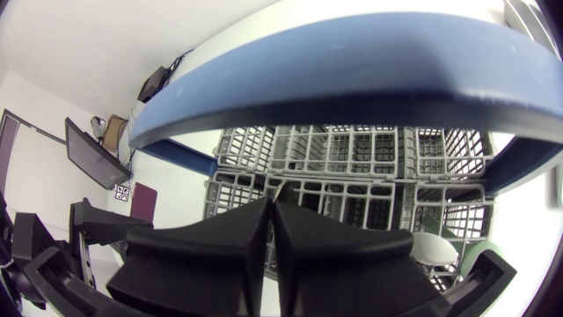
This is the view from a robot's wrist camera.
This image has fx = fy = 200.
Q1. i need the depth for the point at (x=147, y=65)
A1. 83.7 centimetres

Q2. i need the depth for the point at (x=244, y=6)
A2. 51.7 centimetres

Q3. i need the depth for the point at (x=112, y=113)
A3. 153.1 centimetres

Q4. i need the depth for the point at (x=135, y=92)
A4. 112.3 centimetres

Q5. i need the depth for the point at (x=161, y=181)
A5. 49.8 centimetres

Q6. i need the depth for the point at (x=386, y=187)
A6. 10.1 centimetres

